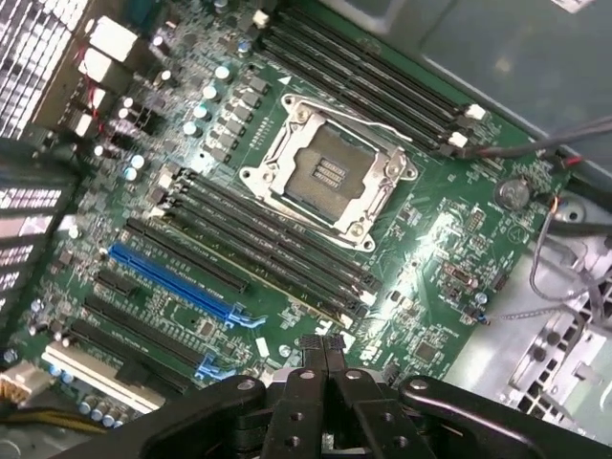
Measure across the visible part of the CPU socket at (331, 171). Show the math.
Physical size: about 8.3 cm
Opposite edges: (276, 139), (385, 202)
Apparent size = sqrt((385 - 276)^2 + (202 - 139)^2) = 126 px
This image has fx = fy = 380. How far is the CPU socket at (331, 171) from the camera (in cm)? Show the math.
Depth = focal length * physical size / apparent size = 380 * 8.3 / 126 = 25.0 cm
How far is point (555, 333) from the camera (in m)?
0.277
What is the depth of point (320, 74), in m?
0.245
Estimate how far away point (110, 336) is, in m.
0.261
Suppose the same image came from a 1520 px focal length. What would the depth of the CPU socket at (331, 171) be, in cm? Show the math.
Depth = focal length * physical size / apparent size = 1520 * 8.3 / 126 = 100.1 cm
